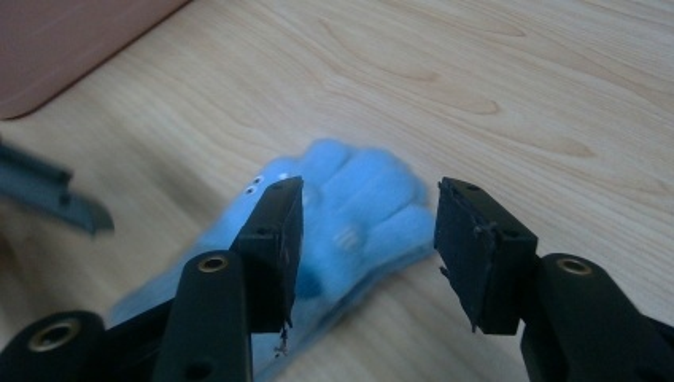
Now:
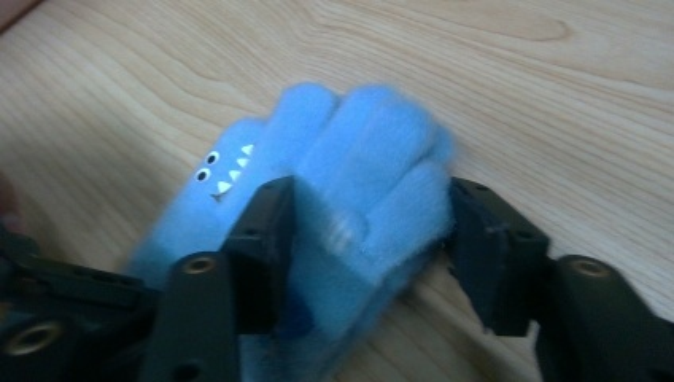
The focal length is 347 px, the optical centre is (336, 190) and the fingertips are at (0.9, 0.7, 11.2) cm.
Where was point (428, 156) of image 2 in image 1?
[413, 200]
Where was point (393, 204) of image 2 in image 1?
[387, 227]
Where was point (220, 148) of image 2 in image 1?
[264, 174]
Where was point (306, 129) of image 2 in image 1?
[326, 167]
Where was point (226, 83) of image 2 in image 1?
[258, 130]
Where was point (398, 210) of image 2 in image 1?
[390, 231]
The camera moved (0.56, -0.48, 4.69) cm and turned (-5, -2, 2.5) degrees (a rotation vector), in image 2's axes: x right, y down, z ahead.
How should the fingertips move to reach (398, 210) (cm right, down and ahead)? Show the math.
In image 1: (390, 231)
Lens distortion: too large to triangulate
Depth by eye ≈ 8.3 cm
Right of the camera = (x - centre x) * depth / focal length = (398 - 336) * 8.3 / 347 = 1.5 cm
Down from the camera = (y - centre y) * depth / focal length = (210 - 190) * 8.3 / 347 = 0.5 cm
From the fingertips = (right, down, depth) - fingertips = (1.5, 0.5, 8.3) - (0.9, 0.7, 11.2) = (0.6, -0.2, -2.9) cm
Between the fingers? maybe
